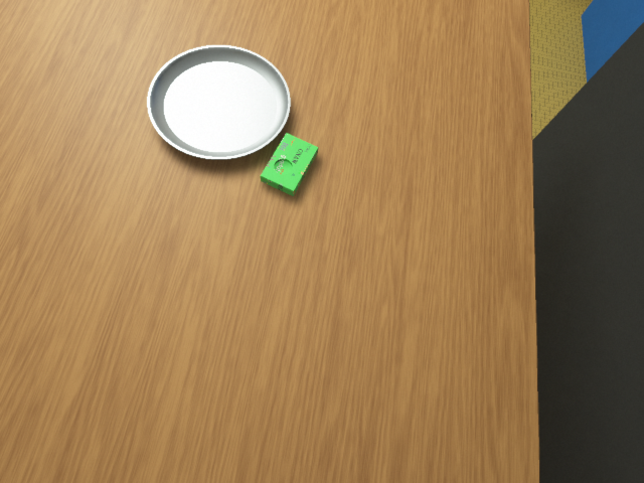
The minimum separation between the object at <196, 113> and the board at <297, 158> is 0.7 cm.
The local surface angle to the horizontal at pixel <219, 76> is 0°.
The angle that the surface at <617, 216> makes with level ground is 90°.
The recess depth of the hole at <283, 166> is 0.4 cm.
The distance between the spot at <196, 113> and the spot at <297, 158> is 13.8 cm.
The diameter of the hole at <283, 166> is 2.1 cm.
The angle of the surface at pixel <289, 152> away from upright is 90°.
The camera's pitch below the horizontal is 68°.
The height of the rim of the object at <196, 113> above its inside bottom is 1.1 cm.
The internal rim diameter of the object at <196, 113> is 16.4 cm.
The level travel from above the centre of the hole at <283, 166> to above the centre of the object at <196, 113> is 11.9 cm.
